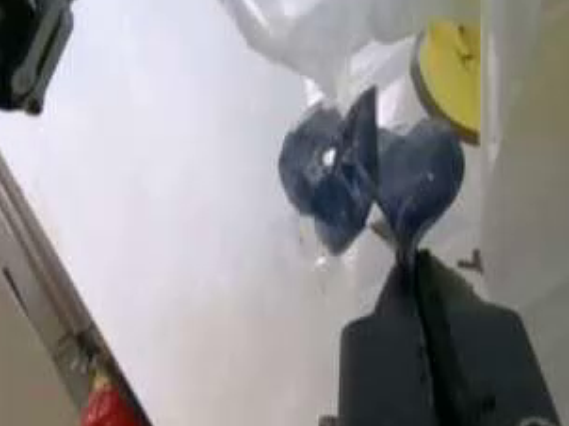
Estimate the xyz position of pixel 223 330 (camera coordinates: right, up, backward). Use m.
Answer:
(-0.073, -0.107, -0.740)

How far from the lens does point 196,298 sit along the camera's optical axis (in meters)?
0.752

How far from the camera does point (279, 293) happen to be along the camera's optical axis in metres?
0.657

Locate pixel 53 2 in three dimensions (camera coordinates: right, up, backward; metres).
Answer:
(-0.099, 0.067, -0.285)

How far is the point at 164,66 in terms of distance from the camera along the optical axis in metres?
0.660

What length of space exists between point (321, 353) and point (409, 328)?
54.1cm

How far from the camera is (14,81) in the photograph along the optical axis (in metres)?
0.291

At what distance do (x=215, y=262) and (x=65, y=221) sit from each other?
27.8 cm

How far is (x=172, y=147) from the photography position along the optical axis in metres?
0.692

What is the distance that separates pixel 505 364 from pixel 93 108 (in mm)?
712

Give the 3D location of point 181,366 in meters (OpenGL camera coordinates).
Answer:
(-0.136, -0.154, -0.820)

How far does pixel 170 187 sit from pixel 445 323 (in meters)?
0.625

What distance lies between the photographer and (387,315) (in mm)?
120

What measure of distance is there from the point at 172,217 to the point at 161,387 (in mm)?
232

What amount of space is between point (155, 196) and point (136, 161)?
37 millimetres

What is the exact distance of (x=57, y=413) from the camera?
2090 mm

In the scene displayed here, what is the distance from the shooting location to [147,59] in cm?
67.4

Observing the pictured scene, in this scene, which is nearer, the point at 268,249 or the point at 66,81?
the point at 268,249

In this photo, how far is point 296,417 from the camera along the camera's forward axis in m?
0.704
